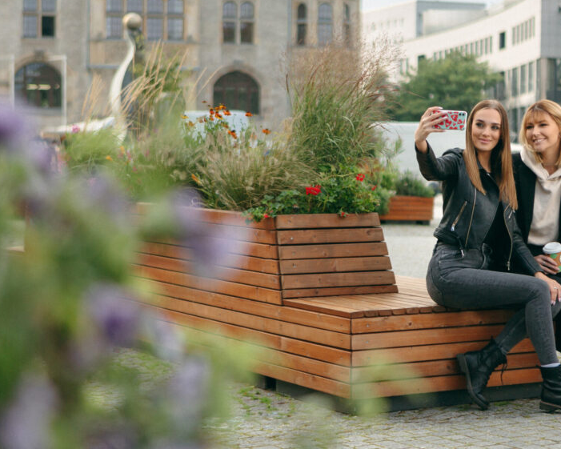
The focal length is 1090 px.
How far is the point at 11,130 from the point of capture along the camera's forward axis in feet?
3.86

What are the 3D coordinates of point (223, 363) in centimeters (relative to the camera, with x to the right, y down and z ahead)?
(-6, 16, 123)

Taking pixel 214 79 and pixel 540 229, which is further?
pixel 214 79

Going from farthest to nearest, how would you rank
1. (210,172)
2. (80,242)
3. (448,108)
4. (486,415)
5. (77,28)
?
1. (448,108)
2. (77,28)
3. (210,172)
4. (486,415)
5. (80,242)

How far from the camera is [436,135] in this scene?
33364mm

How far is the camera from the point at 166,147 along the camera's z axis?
748 centimetres

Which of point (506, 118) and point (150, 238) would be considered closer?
point (150, 238)

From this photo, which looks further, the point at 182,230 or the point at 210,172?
the point at 210,172

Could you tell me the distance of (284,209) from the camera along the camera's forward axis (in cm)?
616

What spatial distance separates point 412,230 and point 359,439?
16692 millimetres

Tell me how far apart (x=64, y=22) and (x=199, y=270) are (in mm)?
58128

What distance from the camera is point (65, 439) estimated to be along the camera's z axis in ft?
3.46

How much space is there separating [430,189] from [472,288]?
60.4ft

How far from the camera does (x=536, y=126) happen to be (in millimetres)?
6093

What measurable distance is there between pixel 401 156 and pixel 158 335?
104 ft

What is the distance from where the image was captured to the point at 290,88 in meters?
6.99

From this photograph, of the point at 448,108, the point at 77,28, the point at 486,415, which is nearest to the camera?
the point at 486,415

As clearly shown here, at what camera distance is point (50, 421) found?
3.44 feet

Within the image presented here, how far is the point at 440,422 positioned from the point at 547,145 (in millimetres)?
1732

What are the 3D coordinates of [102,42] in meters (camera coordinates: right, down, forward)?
(-9.20, -9.38, 57.09)

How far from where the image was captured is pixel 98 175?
1.50m

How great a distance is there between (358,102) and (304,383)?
197 centimetres

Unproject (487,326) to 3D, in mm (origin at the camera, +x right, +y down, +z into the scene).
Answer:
(1116, 548, 5854)
